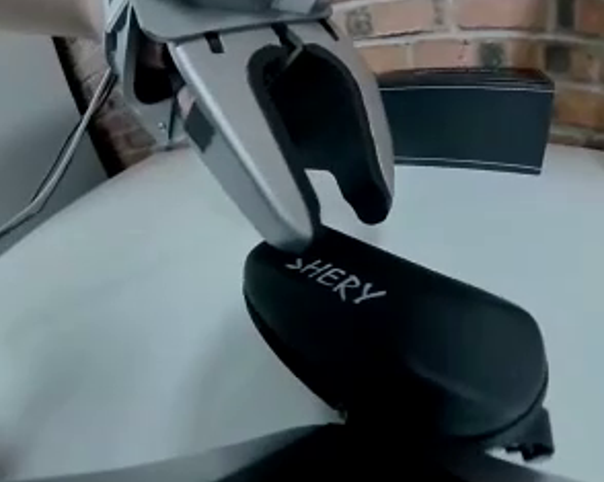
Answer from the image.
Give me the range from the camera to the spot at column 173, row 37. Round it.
Approximately 11 cm.
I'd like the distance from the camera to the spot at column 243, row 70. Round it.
Approximately 12 cm.
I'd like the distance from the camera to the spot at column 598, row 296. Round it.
Approximately 13 cm.
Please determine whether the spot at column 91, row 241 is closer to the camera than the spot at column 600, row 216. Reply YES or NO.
NO.
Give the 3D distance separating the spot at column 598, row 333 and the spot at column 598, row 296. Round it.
Approximately 3 cm.
